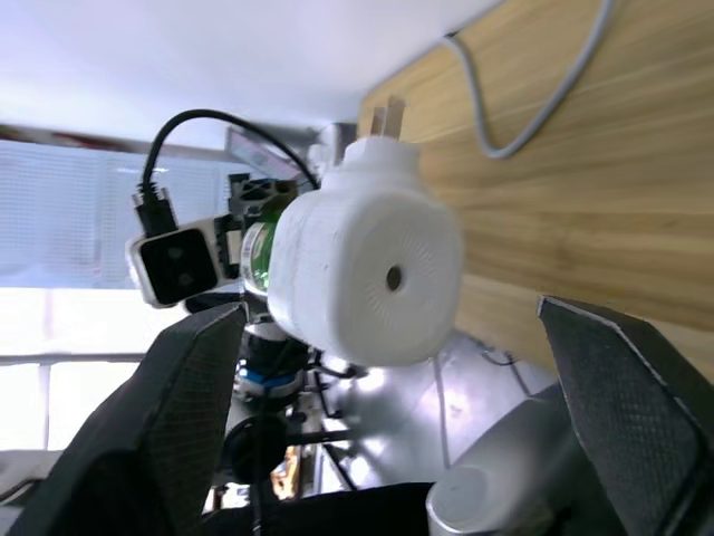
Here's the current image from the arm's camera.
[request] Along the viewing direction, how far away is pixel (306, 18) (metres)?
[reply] 0.438 m
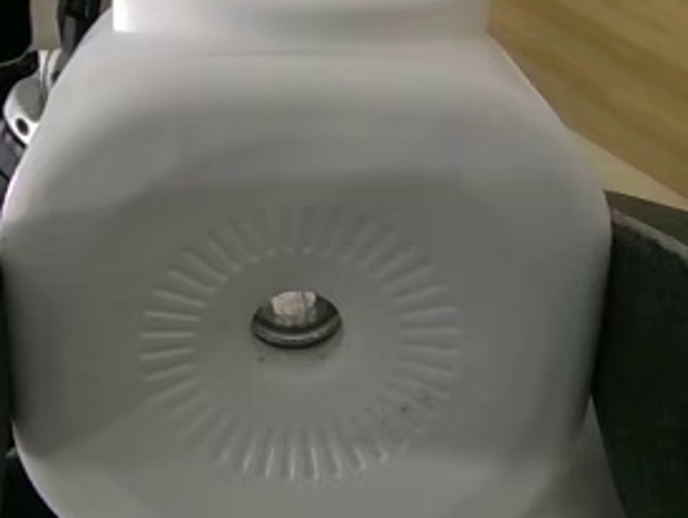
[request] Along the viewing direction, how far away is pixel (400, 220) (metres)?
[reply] 0.087 m
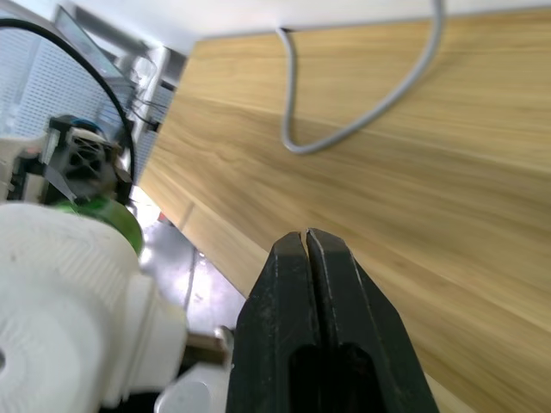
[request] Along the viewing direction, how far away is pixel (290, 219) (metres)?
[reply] 0.320 m
